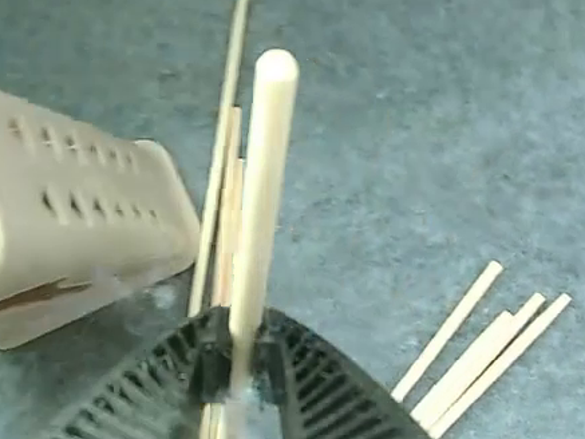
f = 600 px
By my estimate, the basket at pixel (78, 190) is 211mm from the camera.
The point at (252, 22) lies at roughly 305mm from the camera.
The point at (430, 273) is at a depth of 285mm.
The point at (48, 293) is at a depth of 229mm.
Along the depth axis, the point at (331, 242) lies beyond the point at (0, 192) by 127mm.
